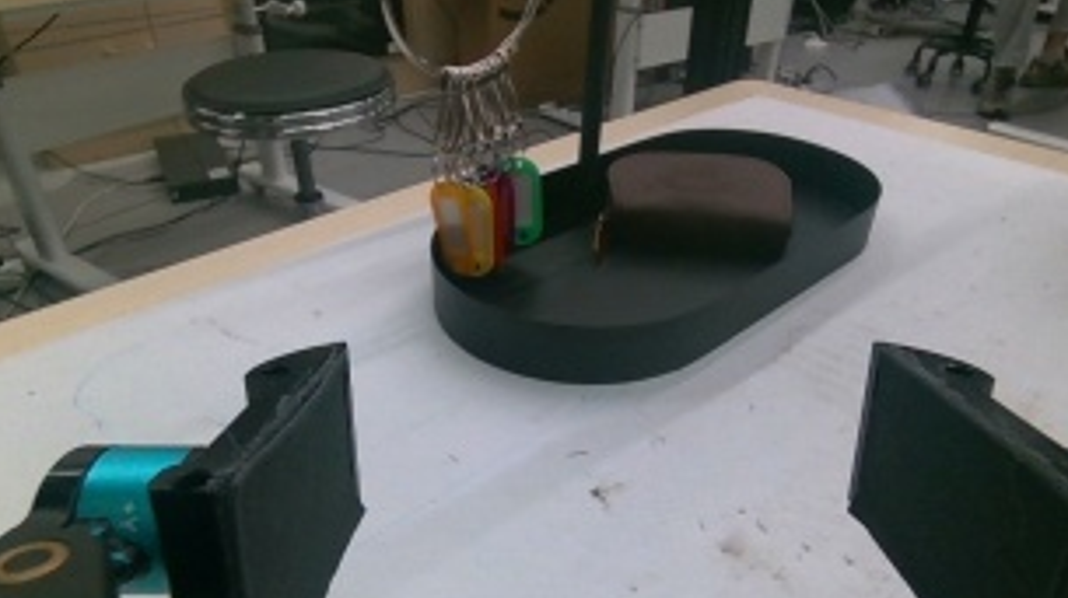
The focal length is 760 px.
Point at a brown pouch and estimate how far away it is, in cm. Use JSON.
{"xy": [695, 201], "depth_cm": 43.1}
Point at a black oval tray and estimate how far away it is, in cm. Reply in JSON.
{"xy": [569, 326], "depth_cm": 31.6}
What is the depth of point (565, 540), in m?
0.26
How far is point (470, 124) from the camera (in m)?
0.36
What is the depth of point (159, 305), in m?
0.38
